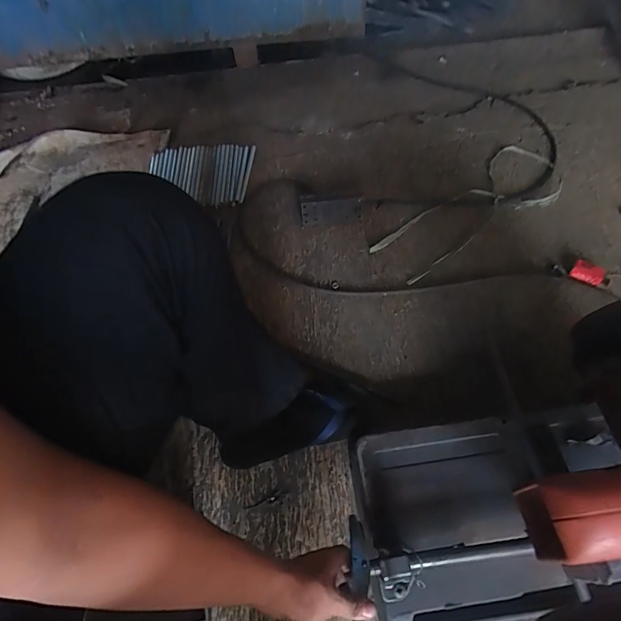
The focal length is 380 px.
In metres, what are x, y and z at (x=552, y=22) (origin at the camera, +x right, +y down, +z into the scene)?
(0.728, -0.867, 1.143)

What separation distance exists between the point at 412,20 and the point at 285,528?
1332mm

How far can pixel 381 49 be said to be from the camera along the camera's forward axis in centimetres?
109.7

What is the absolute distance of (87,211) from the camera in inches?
9.65

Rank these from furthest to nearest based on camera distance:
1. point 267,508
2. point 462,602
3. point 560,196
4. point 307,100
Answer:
point 307,100 > point 560,196 > point 267,508 > point 462,602

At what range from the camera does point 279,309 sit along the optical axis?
2.562ft

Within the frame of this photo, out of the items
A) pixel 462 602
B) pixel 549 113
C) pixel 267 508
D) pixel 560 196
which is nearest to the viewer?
pixel 462 602

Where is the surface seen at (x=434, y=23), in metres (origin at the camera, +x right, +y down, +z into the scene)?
(0.373, -0.862, 1.144)

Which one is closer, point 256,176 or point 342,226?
point 342,226

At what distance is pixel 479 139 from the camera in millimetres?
917

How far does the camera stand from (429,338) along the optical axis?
700mm

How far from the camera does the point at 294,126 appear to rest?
41.60 inches

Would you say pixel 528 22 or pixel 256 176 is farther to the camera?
pixel 528 22

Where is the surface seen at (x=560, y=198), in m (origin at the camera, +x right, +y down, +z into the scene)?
(0.540, -0.242, 0.821)

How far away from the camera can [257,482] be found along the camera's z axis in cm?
60.2

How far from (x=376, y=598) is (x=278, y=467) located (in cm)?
22.3

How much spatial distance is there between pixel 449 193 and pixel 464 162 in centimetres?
10.1

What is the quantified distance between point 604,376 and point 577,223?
58.5 cm

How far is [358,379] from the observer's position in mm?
669

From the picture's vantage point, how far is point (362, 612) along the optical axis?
1.321 feet

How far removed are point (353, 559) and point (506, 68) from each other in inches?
50.28

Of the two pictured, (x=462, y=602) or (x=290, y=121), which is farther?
(x=290, y=121)

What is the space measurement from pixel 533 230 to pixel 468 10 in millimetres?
853
